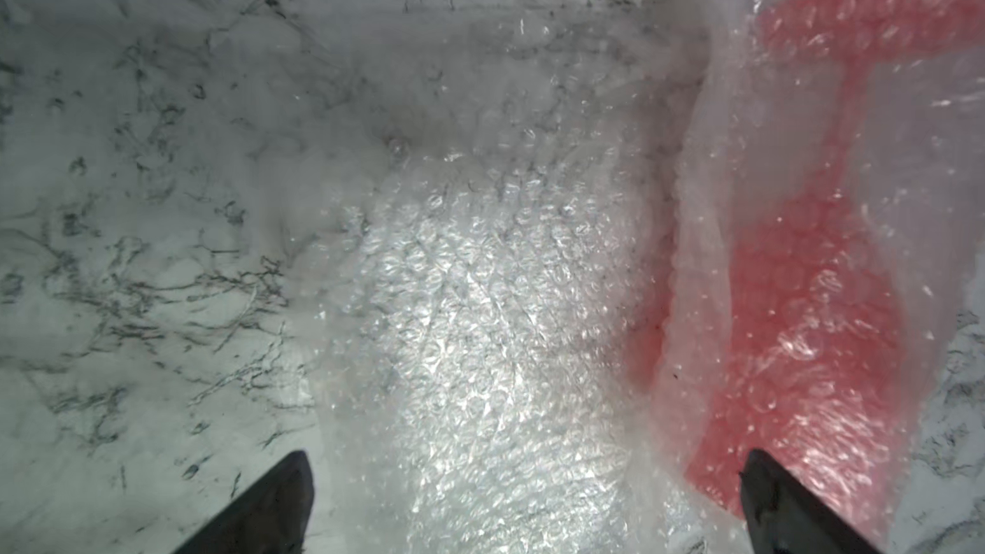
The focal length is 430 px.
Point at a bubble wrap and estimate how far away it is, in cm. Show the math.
Location: (475, 284)
Edge pixels: (295, 280), (634, 328)
Span in pixels = sqrt((634 - 295)^2 + (328 - 280)^2) = 342 px
True span ≈ 14.7 cm
Distance from the camera = focal length * true span / span in pixels = 430 * 14.7 / 342 = 18.5 cm
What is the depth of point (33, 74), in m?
0.124
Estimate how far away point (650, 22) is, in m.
0.178
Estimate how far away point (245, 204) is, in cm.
14.6
